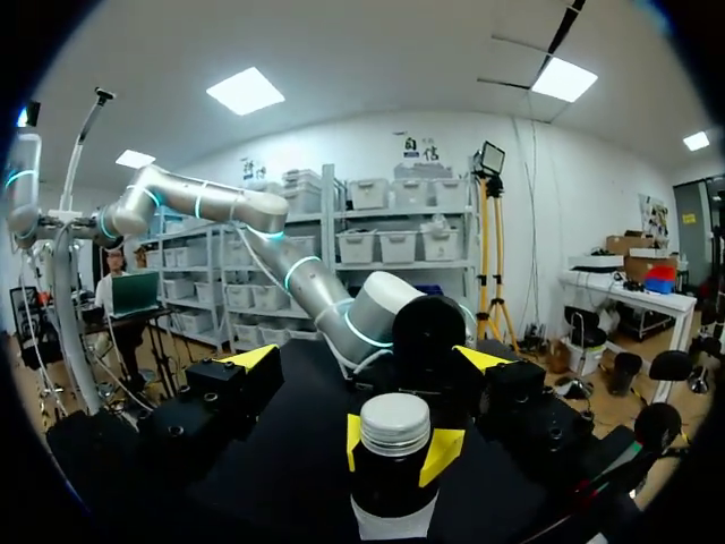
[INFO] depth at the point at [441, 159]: 215 centimeters.
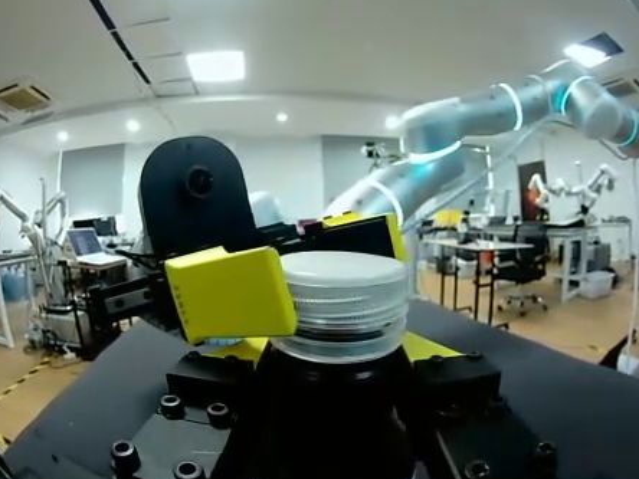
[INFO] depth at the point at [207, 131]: 387 centimeters.
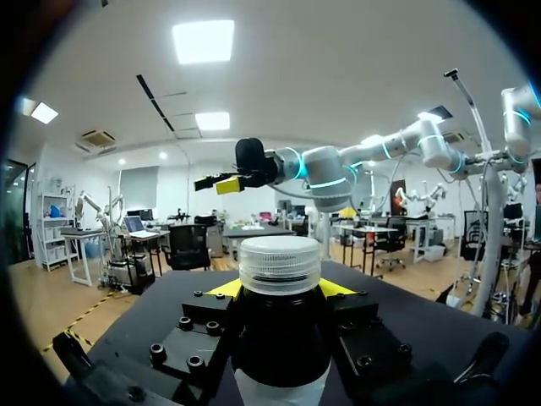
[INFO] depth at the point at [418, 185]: 444 centimeters.
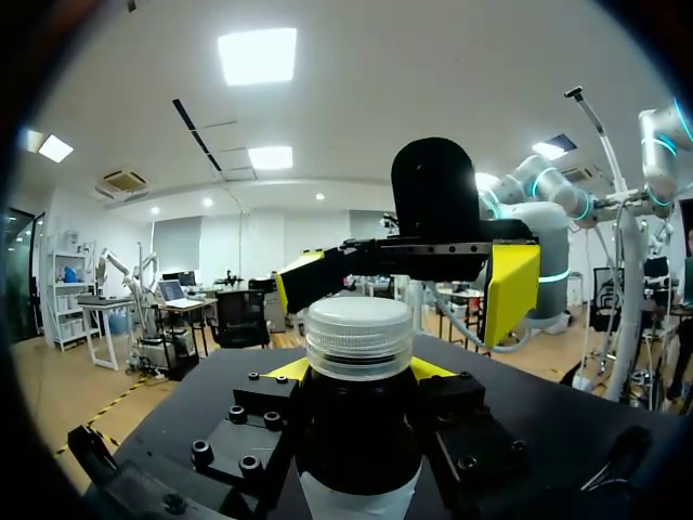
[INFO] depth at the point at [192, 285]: 371 centimeters.
